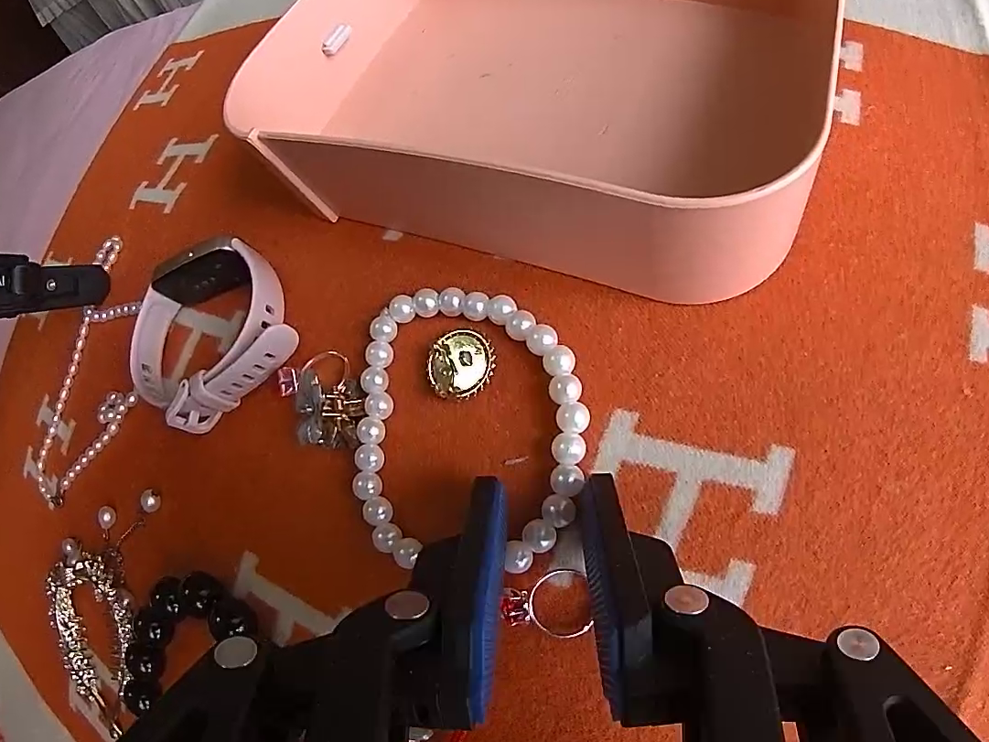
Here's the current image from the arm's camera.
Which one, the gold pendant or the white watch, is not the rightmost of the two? The white watch
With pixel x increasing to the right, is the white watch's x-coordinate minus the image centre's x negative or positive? Negative
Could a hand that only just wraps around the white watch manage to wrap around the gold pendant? Yes
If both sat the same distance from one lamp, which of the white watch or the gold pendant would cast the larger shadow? The white watch
